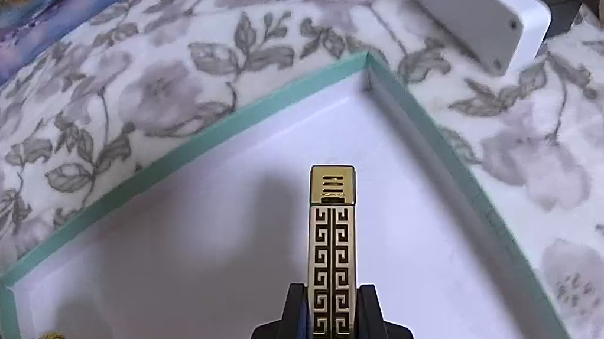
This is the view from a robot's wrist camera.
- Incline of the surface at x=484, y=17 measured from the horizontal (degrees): 83
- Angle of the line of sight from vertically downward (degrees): 27
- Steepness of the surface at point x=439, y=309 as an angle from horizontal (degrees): 0
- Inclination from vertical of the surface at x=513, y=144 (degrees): 90
